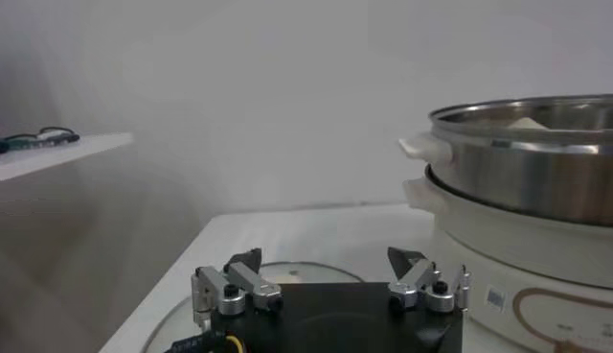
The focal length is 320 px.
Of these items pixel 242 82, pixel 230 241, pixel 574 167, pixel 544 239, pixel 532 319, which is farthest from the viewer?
pixel 242 82

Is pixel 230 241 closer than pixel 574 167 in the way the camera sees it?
No

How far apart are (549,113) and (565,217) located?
10.78 inches

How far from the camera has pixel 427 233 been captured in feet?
1.834

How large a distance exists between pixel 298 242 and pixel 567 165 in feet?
1.363

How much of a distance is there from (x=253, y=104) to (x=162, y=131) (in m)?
0.212

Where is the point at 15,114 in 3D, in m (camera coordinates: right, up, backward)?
(-0.643, 0.142, -0.682)

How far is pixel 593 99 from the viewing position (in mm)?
423

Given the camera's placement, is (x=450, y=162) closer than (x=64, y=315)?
Yes

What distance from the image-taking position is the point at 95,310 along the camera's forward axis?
840mm

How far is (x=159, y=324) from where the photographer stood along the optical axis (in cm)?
38.9

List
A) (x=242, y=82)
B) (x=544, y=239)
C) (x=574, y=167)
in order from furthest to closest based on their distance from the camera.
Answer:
(x=242, y=82)
(x=544, y=239)
(x=574, y=167)

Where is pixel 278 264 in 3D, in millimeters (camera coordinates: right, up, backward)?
(-49, -133, -496)

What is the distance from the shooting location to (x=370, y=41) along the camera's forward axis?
60.7cm

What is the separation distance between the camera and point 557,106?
44.1cm

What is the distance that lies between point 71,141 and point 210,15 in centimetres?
34.0

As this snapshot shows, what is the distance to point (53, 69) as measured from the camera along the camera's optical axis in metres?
0.651

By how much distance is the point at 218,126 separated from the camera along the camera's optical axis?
673 mm

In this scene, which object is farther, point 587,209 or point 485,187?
point 485,187

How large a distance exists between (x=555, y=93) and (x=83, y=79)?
967 mm

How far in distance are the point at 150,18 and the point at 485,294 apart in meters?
0.718

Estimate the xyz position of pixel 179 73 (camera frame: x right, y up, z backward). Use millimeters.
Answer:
(-267, 217, -643)

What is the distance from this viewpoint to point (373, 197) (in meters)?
0.707
